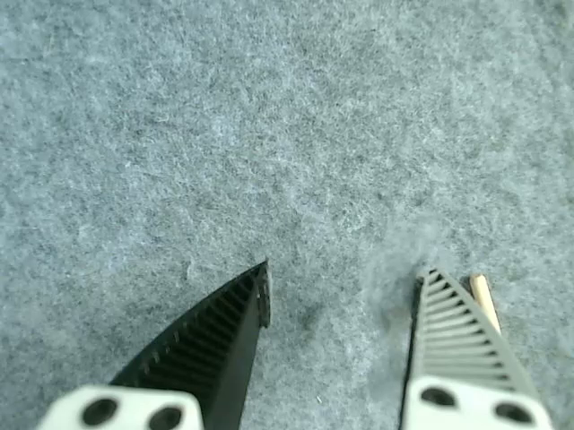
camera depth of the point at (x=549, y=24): 14.4 cm
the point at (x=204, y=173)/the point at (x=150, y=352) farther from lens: The point at (x=204, y=173)
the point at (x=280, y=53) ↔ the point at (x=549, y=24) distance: 9.7 cm
